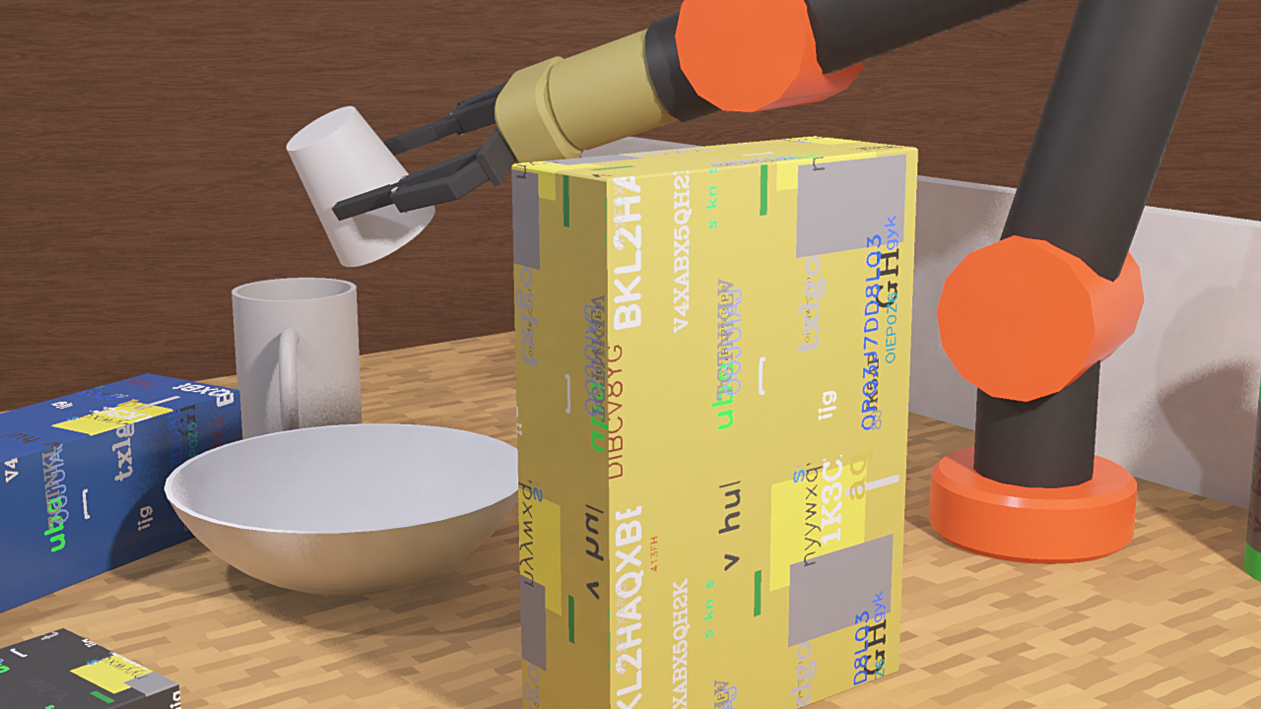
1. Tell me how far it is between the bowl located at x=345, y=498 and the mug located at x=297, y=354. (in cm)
Roughly 10.3 cm.
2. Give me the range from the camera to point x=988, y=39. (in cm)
Roughly 368.6 cm.
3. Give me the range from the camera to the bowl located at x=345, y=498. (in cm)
Roughly 91.0 cm.
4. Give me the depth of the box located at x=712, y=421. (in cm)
Roughly 62.6 cm.
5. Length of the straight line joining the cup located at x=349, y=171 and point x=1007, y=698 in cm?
Roughly 57.6 cm.
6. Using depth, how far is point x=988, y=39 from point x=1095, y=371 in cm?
Roughly 296.9 cm.
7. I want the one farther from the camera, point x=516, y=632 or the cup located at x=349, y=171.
The cup located at x=349, y=171.
